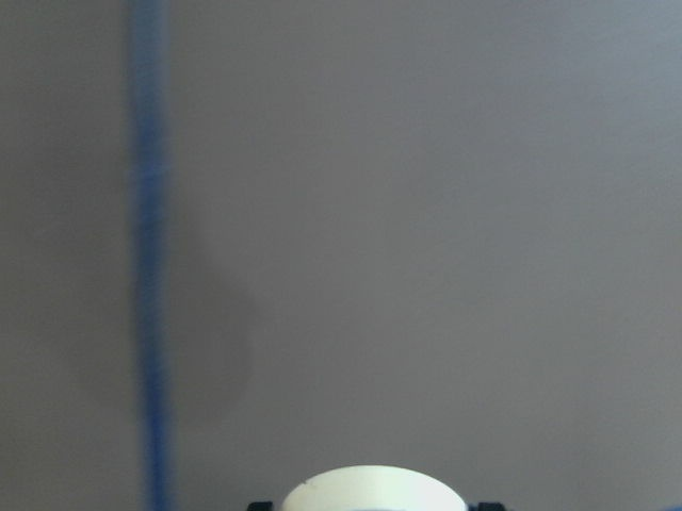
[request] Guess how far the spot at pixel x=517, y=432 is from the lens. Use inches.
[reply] 10.7 in from the camera.
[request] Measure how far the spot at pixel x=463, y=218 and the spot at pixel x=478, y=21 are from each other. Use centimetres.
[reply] About 8.6 cm apart.
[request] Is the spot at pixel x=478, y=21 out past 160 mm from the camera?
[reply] Yes.
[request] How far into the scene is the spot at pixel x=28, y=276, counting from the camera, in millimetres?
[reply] I'd say 195 mm.
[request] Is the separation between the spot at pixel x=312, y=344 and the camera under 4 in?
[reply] No.
